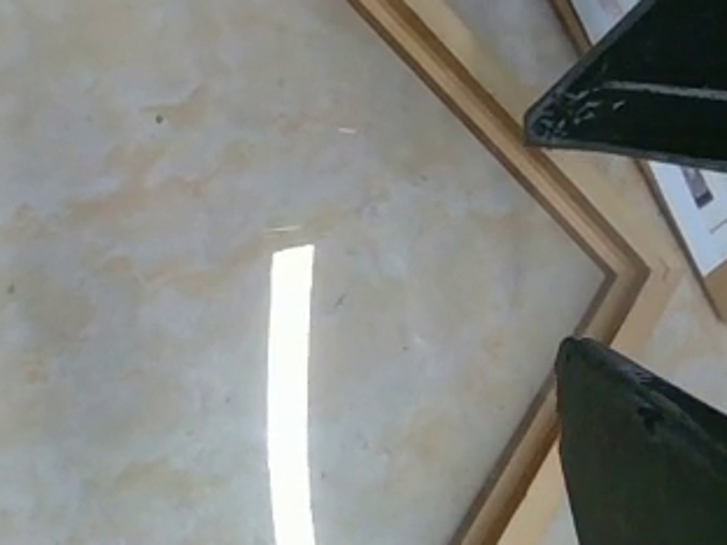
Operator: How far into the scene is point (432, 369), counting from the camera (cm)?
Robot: About 39.9 cm
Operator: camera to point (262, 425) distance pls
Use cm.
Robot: About 36.0 cm
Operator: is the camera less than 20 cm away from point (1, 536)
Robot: No
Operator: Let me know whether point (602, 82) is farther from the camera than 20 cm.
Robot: Yes
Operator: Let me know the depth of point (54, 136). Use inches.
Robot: About 13.1 in
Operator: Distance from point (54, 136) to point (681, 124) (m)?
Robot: About 0.206 m
